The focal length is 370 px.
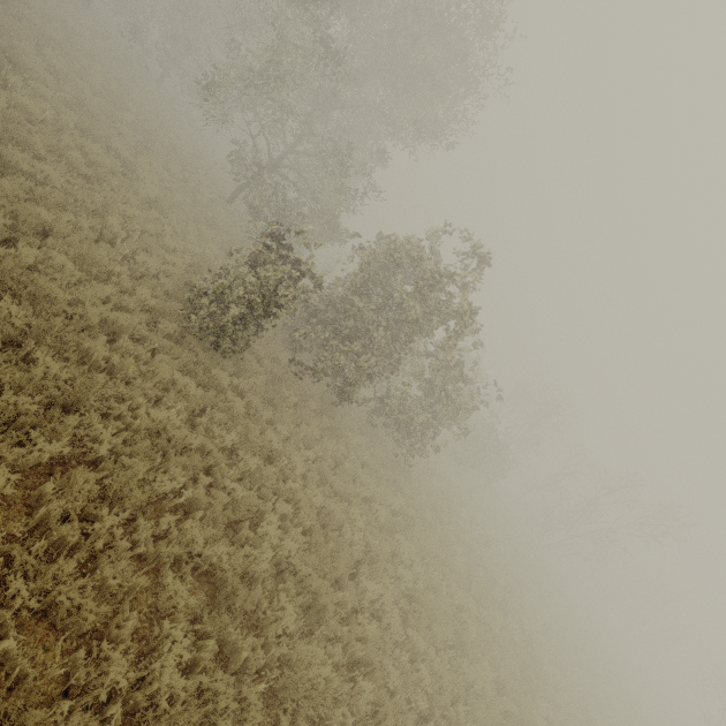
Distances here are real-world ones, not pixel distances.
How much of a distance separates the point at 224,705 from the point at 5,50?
17.9m

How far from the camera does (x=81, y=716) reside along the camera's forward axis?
3.71m

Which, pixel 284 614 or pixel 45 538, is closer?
pixel 45 538

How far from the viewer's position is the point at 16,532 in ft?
13.9

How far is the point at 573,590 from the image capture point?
33.9 meters

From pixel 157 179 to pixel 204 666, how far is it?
16.1m

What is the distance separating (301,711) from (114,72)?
29.9m

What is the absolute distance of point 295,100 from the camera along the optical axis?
55.0ft

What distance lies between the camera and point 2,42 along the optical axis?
11.7m

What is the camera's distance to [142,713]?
13.4ft

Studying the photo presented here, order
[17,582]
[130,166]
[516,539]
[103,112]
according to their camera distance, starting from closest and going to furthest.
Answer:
[17,582]
[130,166]
[103,112]
[516,539]

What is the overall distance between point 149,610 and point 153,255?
867cm

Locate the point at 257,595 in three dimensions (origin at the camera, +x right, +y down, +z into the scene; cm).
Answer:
(-170, 374, 593)

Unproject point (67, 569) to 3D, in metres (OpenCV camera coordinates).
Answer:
(-3.15, 2.21, 3.95)

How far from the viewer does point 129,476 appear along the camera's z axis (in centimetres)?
534

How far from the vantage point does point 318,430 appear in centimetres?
1156

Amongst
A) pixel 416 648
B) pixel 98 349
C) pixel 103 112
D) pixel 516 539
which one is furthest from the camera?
pixel 516 539

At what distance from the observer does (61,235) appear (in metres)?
7.88

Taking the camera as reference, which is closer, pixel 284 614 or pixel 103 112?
pixel 284 614

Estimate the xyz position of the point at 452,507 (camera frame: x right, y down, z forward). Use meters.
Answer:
(4.66, 7.56, 19.18)
